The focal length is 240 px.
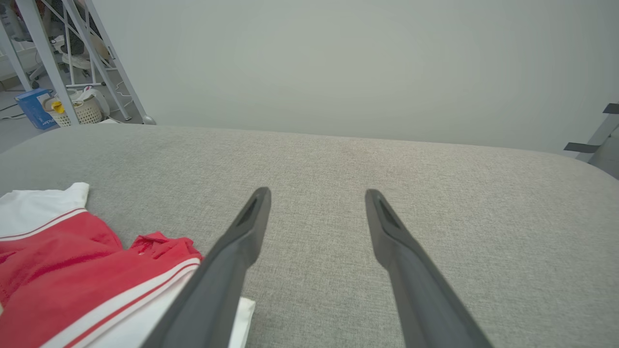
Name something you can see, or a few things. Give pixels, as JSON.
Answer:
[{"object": "garment", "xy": [72, 280]}]

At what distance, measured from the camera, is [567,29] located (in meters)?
0.330

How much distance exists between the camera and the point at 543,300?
0.172 m

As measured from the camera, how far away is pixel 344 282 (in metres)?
0.184

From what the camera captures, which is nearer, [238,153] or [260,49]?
[238,153]

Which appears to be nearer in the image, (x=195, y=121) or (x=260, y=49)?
(x=260, y=49)

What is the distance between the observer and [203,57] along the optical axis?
537 mm

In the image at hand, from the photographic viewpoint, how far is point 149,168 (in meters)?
0.309

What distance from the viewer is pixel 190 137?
0.383 meters

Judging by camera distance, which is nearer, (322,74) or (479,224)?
(479,224)

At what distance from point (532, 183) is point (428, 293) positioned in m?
0.316

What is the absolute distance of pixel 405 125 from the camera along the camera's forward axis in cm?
50.2

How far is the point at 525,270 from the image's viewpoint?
0.190 metres

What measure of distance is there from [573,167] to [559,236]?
162 millimetres

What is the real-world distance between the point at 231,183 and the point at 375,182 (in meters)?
0.166

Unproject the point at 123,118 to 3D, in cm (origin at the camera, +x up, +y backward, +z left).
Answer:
(28.5, -119.9, 94.8)

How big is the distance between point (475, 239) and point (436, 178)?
0.280 ft

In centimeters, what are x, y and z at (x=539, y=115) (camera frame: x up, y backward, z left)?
(10.6, -41.4, -42.0)
